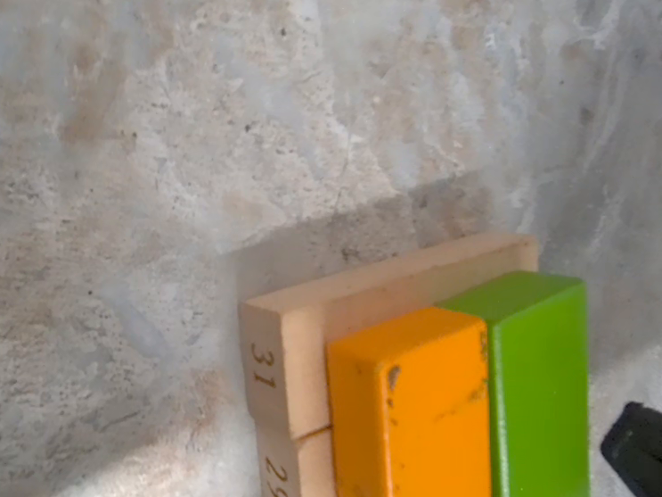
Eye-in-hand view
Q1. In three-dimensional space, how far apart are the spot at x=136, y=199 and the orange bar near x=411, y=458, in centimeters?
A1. Looks like 6.8 cm.

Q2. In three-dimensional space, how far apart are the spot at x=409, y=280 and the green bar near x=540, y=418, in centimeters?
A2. Looks like 3.8 cm.

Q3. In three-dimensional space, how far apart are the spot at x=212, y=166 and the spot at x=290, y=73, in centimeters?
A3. Looks like 2.6 cm.

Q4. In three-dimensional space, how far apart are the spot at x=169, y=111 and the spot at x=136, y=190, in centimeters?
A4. Looks like 1.6 cm.

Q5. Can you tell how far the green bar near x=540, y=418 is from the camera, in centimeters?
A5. Close to 14.4 cm.

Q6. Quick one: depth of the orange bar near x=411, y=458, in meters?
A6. Around 0.120 m.

